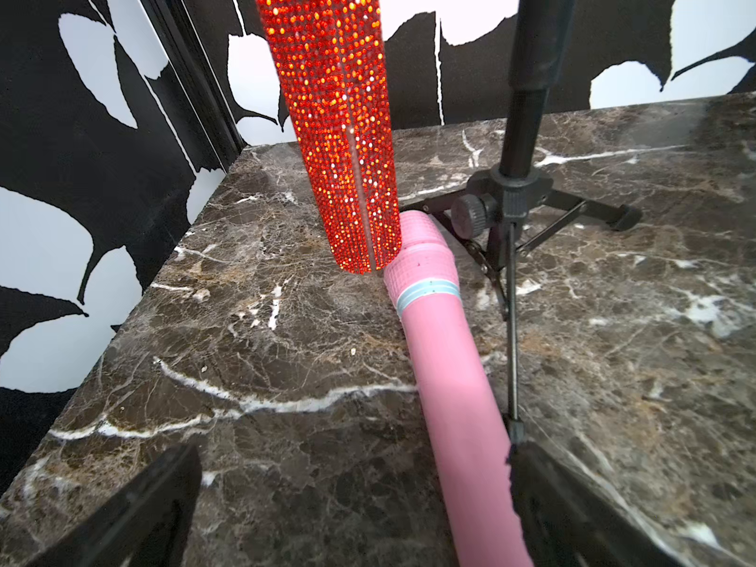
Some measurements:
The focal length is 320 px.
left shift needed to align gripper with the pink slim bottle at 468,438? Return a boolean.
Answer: False
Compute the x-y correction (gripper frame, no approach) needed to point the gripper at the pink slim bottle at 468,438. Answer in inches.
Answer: Right 1.9 in, down 1.1 in.
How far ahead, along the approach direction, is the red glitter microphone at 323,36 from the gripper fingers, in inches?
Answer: ~2.0 in.
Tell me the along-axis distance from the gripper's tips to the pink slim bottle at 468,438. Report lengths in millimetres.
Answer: ~27 mm.
